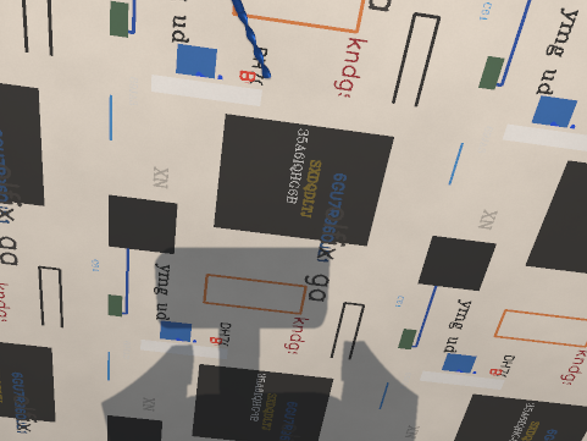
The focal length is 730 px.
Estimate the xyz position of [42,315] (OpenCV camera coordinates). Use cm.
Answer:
(-13.3, 5.0, 38.9)

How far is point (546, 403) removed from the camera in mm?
424

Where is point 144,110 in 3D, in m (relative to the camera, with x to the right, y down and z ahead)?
(-0.065, -0.048, 0.318)

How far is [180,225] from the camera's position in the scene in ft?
1.161

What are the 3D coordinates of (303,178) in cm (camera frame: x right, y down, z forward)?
(0.4, -1.9, 33.8)

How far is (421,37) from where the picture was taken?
0.297m

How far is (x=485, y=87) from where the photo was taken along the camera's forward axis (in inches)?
12.19

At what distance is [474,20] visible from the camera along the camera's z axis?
0.960 ft

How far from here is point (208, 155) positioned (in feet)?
1.086

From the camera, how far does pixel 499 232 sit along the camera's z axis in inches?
13.93

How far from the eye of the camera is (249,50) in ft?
0.989

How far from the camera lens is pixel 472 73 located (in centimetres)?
30.6
